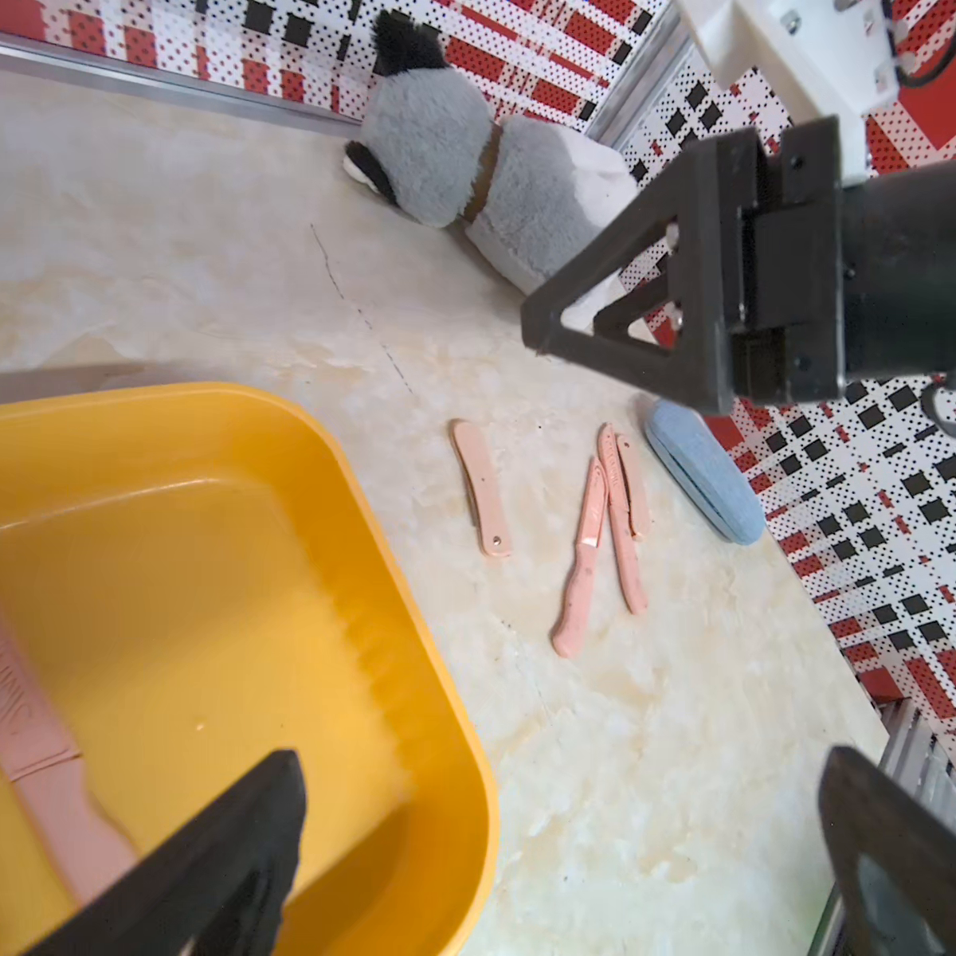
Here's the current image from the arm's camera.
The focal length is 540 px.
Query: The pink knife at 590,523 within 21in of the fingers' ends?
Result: yes
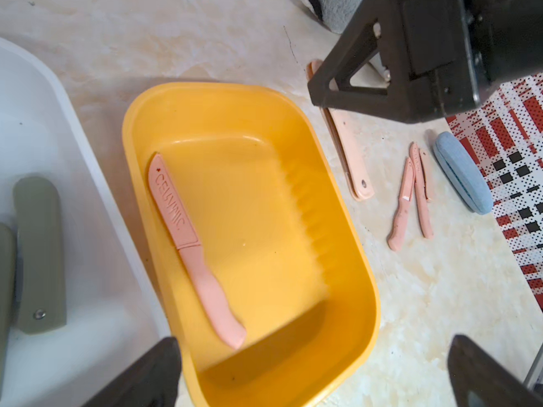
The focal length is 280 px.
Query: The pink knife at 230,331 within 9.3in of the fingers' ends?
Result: yes
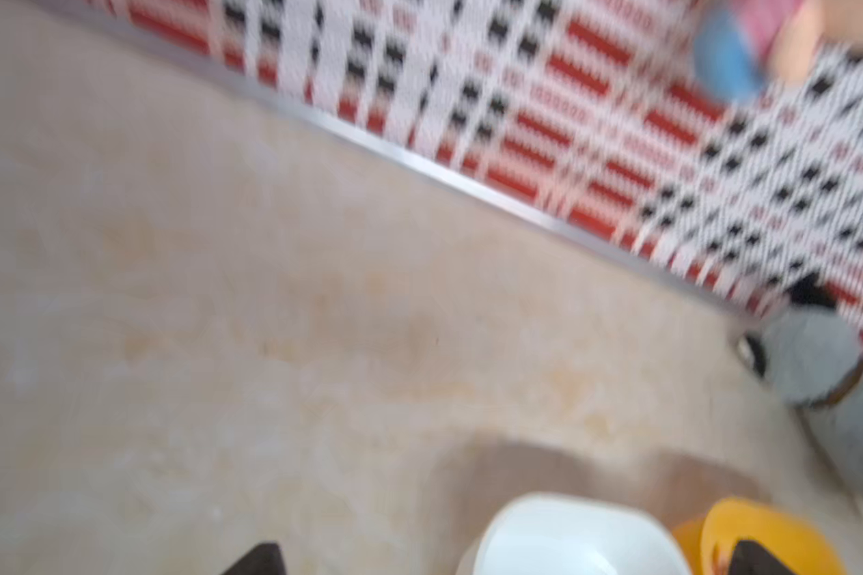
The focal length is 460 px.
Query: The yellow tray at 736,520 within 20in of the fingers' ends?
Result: yes
